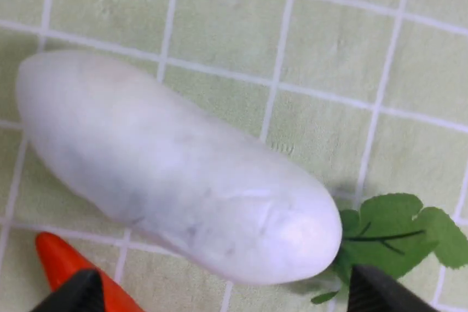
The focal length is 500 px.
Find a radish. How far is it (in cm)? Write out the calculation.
Pixel: (177, 175)
Endpoints: (17, 80), (329, 264)
Size in the image = √((329 - 17)² + (264 - 80)²) = 362 px
Real size ≈ 12.4 cm
Distance = focal length · real size / size in the image = 500 · 12.4 / 362 = 17.1 cm
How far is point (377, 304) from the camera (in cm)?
9.9
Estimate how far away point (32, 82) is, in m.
0.166
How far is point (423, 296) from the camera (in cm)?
22.1
